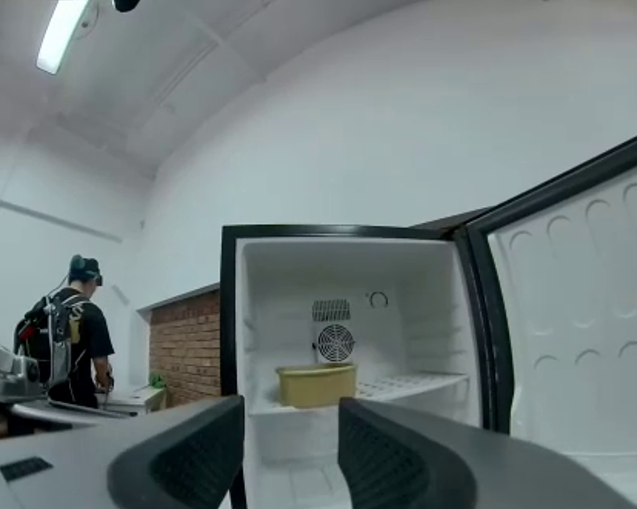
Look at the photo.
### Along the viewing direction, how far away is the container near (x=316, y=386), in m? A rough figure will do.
0.27 m

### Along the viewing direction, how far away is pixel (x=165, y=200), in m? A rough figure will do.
2.02 m

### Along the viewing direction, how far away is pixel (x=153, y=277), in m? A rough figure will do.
1.75 m

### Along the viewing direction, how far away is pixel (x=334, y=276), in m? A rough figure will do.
0.47 m

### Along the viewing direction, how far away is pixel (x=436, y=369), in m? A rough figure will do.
0.40 m

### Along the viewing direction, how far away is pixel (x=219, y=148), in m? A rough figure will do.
1.75 m

